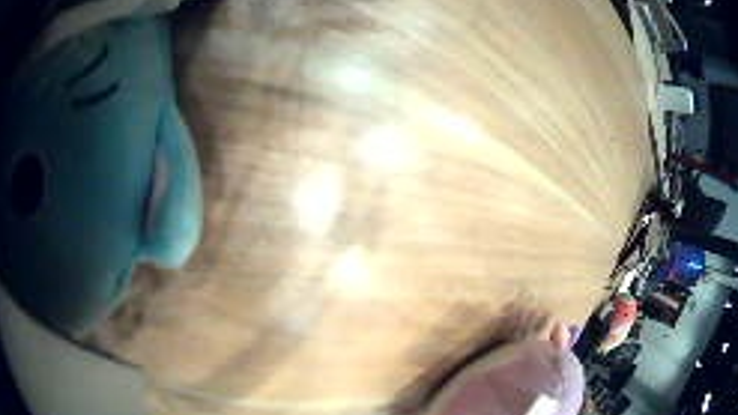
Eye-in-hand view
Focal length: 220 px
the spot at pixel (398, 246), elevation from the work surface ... 0.000m.
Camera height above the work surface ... 0.076m.
